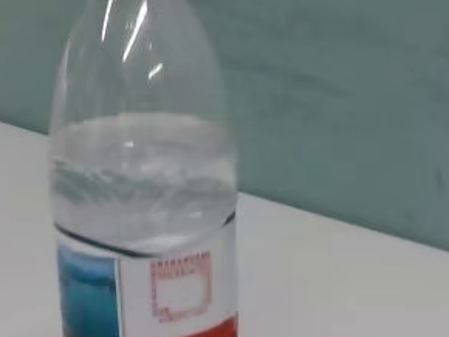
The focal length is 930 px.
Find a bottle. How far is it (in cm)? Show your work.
Position in the image: (143, 190)
Edges: (56, 226), (234, 226)
Size in the image = 234 - 56 = 178 px
Physical size ≈ 5.9 cm
Depth = focal length · physical size / size in the image = 930 · 5.9 / 178 = 30.8 cm
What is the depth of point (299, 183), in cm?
69.4
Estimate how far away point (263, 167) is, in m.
0.715
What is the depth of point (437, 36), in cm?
57.9
